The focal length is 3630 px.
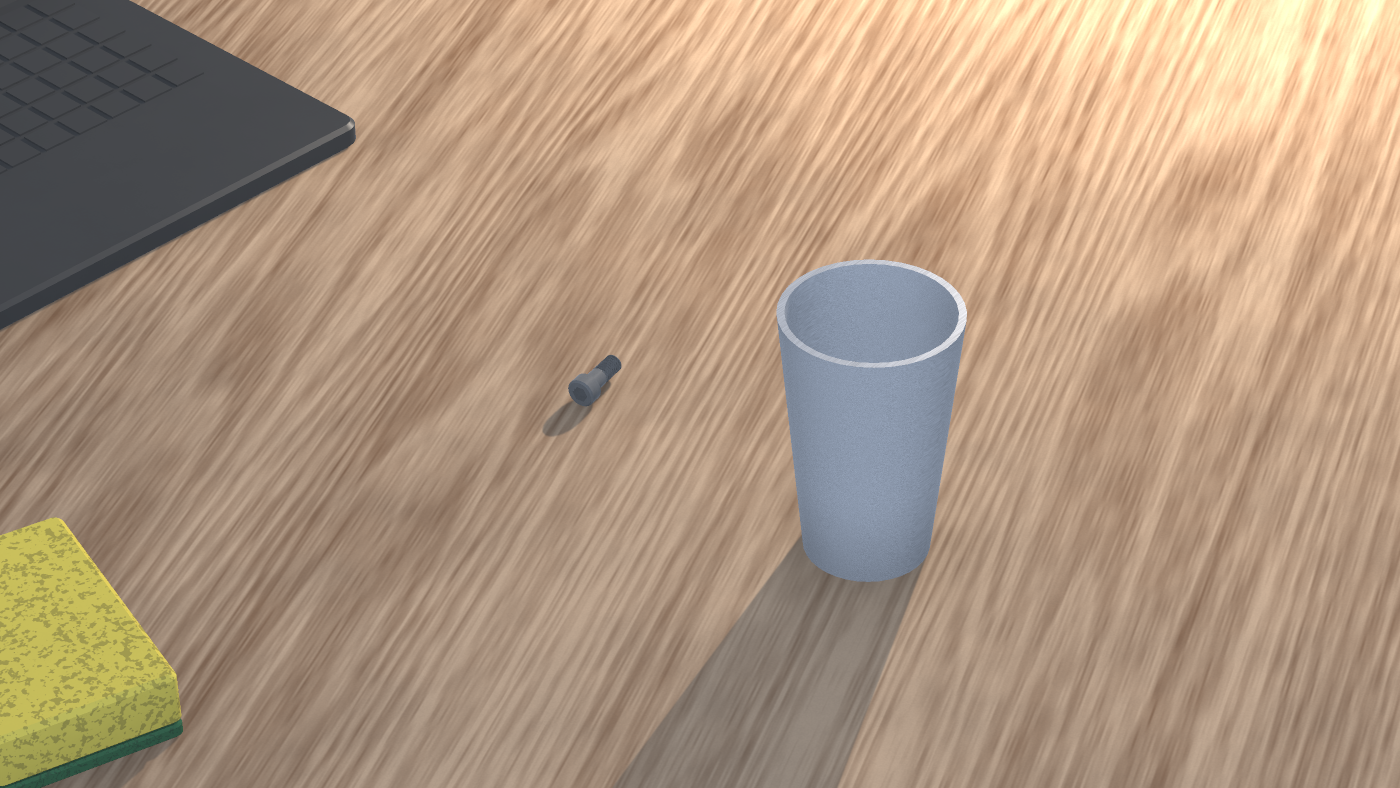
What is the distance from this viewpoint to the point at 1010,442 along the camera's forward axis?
4.804 ft

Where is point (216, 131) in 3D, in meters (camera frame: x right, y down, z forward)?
(-0.219, -0.119, 1.640)

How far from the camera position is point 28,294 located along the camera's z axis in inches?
60.53

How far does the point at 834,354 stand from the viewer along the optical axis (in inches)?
54.79

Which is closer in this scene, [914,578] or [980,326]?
[914,578]

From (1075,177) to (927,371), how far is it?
1.049 ft

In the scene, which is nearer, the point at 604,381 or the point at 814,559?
the point at 814,559

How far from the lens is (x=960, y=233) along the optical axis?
1589 mm

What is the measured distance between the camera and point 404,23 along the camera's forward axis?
1741 mm

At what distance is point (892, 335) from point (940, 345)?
60 mm

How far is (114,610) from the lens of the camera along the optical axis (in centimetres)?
133.7

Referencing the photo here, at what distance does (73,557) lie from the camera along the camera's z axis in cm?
136.2

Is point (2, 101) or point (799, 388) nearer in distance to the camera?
point (799, 388)

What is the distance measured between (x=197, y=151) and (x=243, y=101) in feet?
0.15

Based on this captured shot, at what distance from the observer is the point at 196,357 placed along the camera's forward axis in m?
1.52

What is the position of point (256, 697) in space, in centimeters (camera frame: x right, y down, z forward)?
(-16.4, 11.2, 134.1)

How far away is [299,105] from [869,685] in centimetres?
46.6
